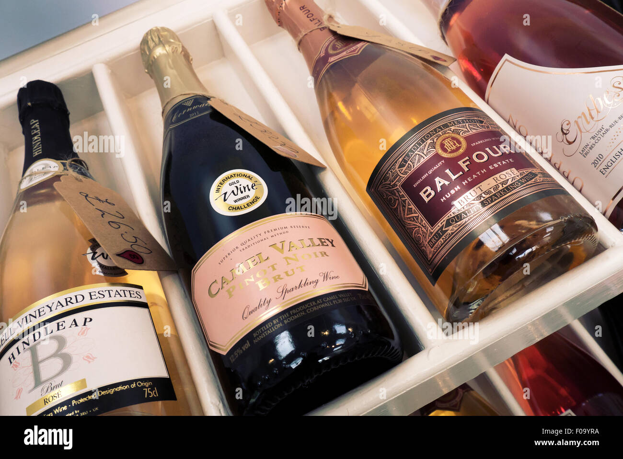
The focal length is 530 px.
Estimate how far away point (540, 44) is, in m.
0.348
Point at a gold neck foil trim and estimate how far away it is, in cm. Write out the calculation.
Location: (169, 66)
Opposite edges: (151, 28), (182, 97)
Apparent size = sqrt((182 - 151)**2 + (97 - 28)**2) = 76 px
True size ~ 5.7 cm
Distance = focal length * true size / apparent size = 530 * 5.7 / 76 = 39.8 cm
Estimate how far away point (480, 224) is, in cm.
27.0
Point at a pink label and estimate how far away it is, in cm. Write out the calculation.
Location: (268, 274)
Opposite edges: (196, 308), (342, 240)
Apparent size = sqrt((342 - 196)**2 + (308 - 240)**2) = 161 px
True size ~ 8.3 cm
Distance = focal length * true size / apparent size = 530 * 8.3 / 161 = 27.3 cm
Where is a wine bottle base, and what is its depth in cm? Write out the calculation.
Location: (524, 268)
Opposite edges: (446, 317), (592, 224)
Apparent size = sqrt((592 - 446)**2 + (317 - 224)**2) = 173 px
True size ~ 9.2 cm
Distance = focal length * true size / apparent size = 530 * 9.2 / 173 = 28.2 cm
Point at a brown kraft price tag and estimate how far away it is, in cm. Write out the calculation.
Location: (392, 43)
Opposite edges: (327, 24), (454, 60)
Apparent size = sqrt((454 - 327)**2 + (60 - 24)**2) = 132 px
True size ~ 8.8 cm
Distance = focal length * true size / apparent size = 530 * 8.8 / 132 = 35.3 cm
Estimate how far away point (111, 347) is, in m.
0.273
